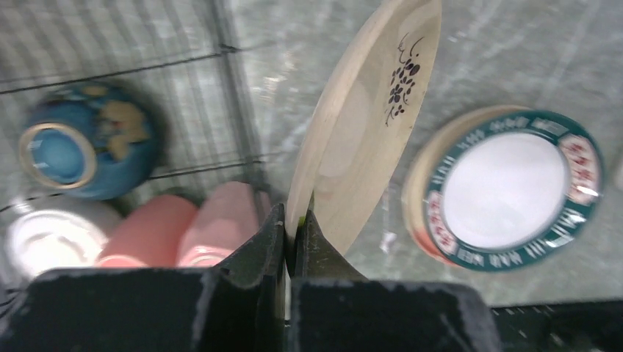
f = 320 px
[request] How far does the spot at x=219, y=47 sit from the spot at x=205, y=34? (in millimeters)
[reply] Around 18 mm, point to point.
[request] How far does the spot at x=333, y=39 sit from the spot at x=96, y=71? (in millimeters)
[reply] Around 256 mm, point to point.
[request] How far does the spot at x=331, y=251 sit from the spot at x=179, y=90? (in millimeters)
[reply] Around 315 mm, point to point.
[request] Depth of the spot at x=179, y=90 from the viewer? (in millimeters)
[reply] It's about 345 mm away.
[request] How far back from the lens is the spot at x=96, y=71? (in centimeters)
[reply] Depth: 33.7 cm.
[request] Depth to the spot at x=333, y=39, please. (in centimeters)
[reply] The spot at x=333, y=39 sits about 32.7 cm away.
